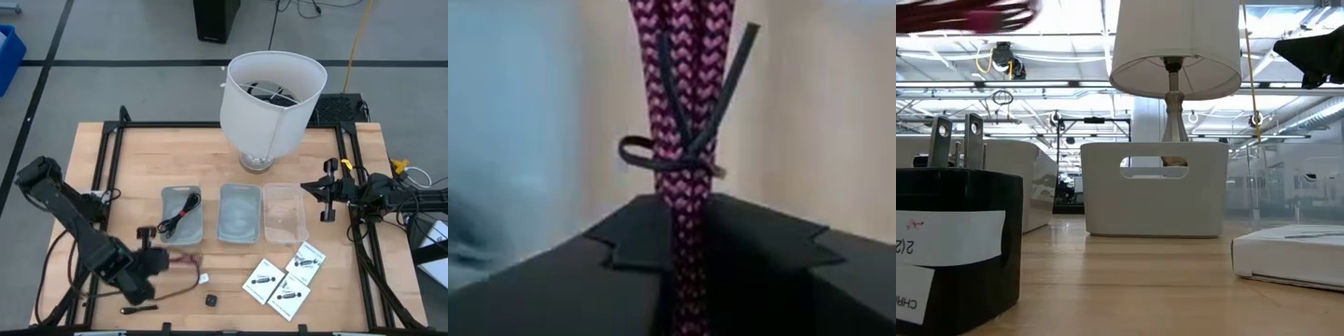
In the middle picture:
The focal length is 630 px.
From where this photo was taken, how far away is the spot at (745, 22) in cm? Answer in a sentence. The distance from the camera to the spot at (745, 22) comes out to 25.2cm.
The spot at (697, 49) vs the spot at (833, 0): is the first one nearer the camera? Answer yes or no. yes
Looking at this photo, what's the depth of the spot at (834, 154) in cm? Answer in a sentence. Along the camera's viewing axis, the spot at (834, 154) is 24.8cm out.
